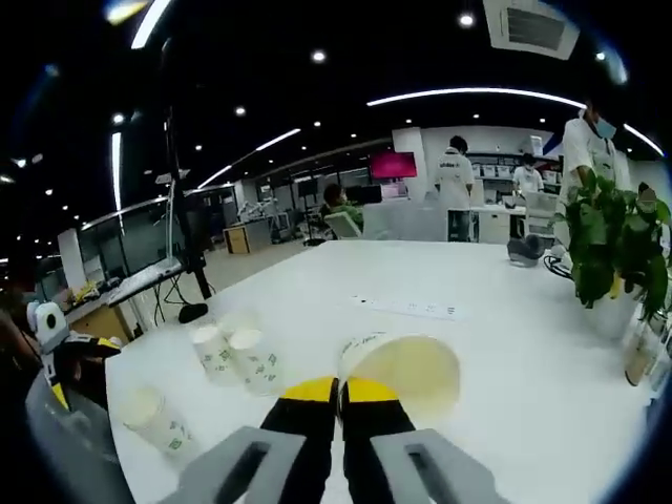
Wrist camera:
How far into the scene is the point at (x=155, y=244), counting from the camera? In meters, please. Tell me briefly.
The point at (x=155, y=244) is at a depth of 4.34 meters.

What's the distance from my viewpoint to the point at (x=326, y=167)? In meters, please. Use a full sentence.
The z-distance from the camera to the point at (x=326, y=167) is 5.31 meters.

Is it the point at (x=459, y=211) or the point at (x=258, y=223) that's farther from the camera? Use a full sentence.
Of the point at (x=459, y=211) and the point at (x=258, y=223), the more remote from the camera is the point at (x=258, y=223).

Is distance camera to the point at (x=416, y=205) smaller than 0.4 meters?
No.

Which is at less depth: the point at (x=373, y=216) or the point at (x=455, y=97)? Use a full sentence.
Comparing how far the point at (x=373, y=216) and the point at (x=455, y=97) are from the camera, the nearer is the point at (x=373, y=216).

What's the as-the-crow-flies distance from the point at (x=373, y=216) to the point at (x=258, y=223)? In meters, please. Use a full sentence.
The 3D distance between the point at (x=373, y=216) and the point at (x=258, y=223) comes to 4.57 meters.

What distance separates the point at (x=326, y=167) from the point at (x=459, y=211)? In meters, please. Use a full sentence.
The vector from the point at (x=326, y=167) to the point at (x=459, y=211) has a length of 4.25 meters.

